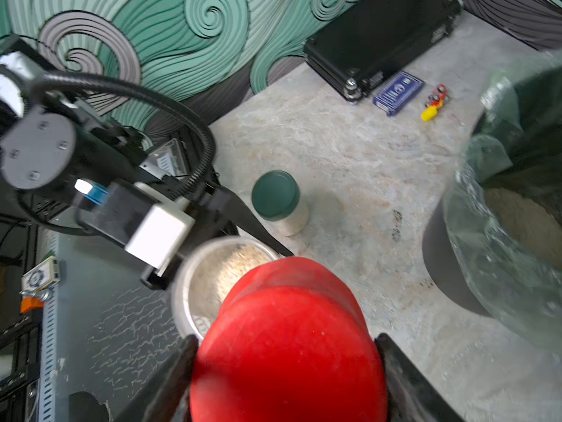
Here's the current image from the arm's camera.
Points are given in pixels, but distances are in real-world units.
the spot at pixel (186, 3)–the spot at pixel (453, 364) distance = 76.8 centimetres
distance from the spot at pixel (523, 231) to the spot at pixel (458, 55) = 40.0 centimetres
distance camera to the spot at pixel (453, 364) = 36.2 centimetres
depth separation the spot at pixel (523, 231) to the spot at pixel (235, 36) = 23.9 centimetres
